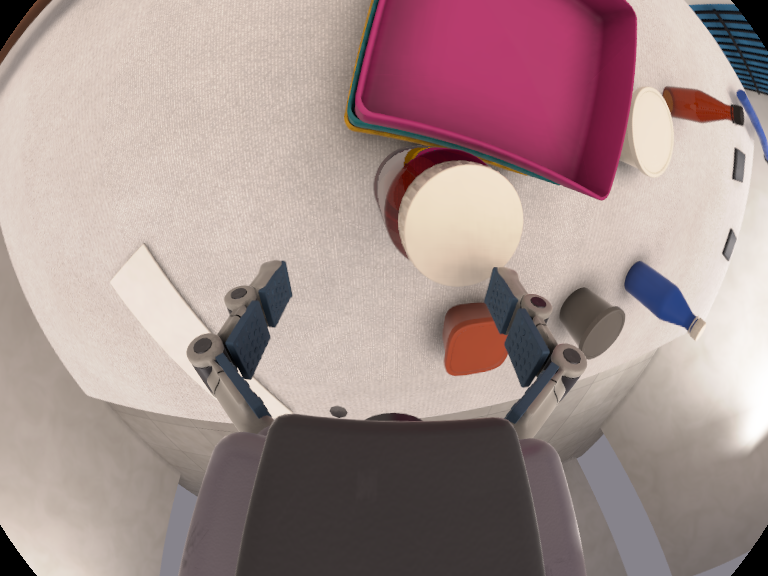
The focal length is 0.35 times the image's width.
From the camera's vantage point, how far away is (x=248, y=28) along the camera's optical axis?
15.3cm

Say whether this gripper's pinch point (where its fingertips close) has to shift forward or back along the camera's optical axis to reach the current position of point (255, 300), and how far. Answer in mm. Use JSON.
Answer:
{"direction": "back", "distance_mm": 30}

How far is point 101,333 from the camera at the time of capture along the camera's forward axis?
0.304 meters

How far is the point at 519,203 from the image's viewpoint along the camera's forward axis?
5.24 inches

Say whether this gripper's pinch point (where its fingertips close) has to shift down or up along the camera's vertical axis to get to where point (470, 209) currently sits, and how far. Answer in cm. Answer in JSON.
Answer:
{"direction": "up", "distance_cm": 3.7}

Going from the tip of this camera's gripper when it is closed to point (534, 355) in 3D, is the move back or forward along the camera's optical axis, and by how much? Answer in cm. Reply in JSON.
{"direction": "back", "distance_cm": 5.1}

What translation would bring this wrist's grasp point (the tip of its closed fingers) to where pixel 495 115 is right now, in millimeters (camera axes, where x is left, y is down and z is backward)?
(-73, -113, -8)

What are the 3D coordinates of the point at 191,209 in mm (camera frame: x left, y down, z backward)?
(213, -87, -240)

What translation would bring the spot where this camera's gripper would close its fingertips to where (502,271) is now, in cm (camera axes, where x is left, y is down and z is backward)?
(-5.6, -0.4, 1.3)

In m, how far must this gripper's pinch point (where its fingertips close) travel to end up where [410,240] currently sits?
0.023

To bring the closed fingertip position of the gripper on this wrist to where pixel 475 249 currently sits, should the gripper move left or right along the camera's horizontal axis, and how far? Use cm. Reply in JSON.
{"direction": "right", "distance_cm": 4.8}

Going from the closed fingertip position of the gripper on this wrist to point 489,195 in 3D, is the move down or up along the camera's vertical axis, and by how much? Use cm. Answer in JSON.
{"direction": "up", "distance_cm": 4.4}

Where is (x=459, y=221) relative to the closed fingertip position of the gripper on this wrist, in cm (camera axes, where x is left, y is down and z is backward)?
(-3.7, -3.1, 0.4)

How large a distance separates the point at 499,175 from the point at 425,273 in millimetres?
67

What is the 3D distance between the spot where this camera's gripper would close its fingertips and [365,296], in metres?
0.183

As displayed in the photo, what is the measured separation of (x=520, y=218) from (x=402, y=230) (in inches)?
2.70

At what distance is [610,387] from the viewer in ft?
7.030

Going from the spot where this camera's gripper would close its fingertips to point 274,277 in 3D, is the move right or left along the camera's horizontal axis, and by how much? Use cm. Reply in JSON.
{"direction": "left", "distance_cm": 5.4}

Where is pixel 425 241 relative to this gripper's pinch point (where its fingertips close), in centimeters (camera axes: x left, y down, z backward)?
(-1.9, -2.0, 0.0)

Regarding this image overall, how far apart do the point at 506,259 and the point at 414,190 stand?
0.226ft
